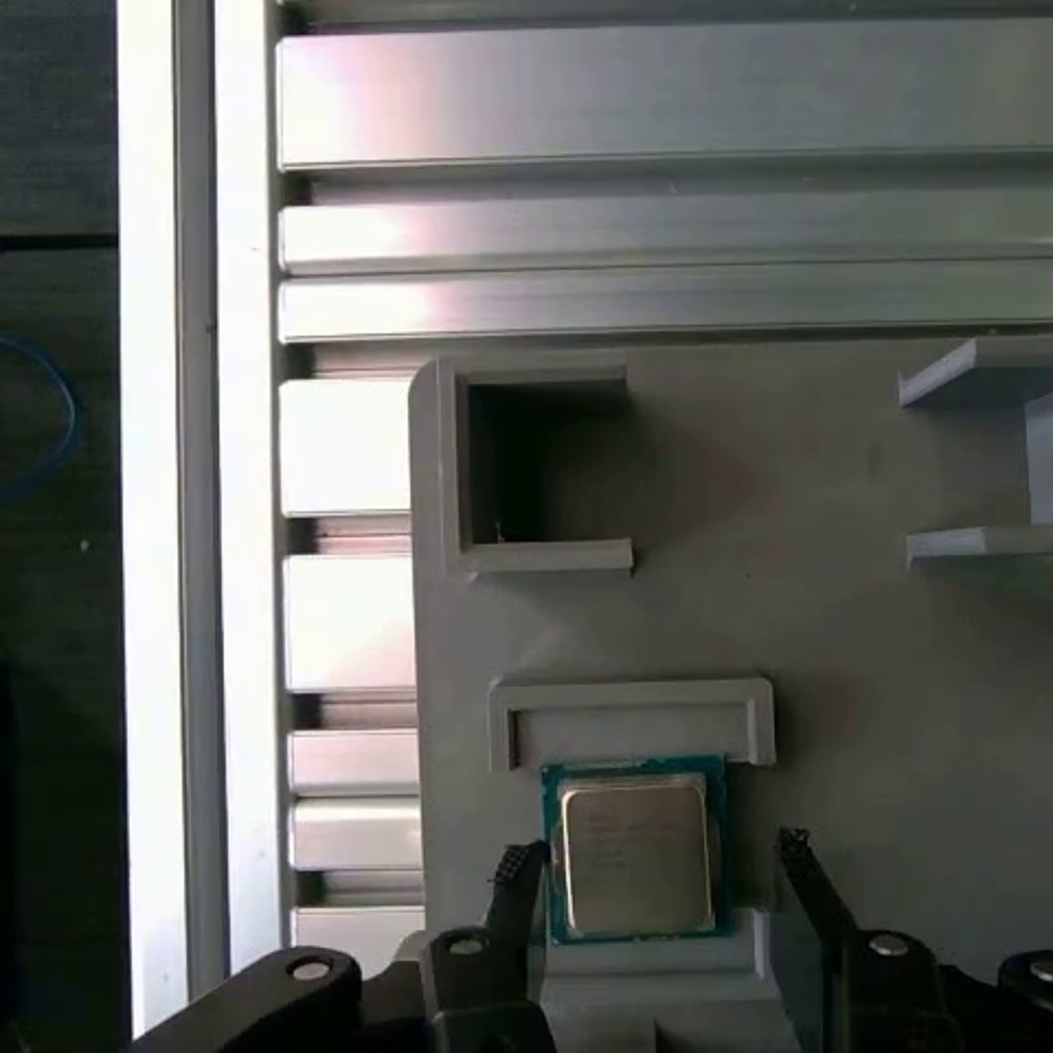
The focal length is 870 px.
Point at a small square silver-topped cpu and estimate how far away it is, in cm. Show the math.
Position in the image: (637, 854)
Endpoints: (630, 778), (640, 935)
Size in pixels = sqrt((640 - 630)^2 + (935 - 778)^2) = 157 px
Physical size: about 3.2 cm
Depth = focal length * physical size / size in pixels = 870 * 3.2 / 157 = 17.7 cm
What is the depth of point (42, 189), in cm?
107.6
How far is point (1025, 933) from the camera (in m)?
0.187
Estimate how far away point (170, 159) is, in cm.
19.8
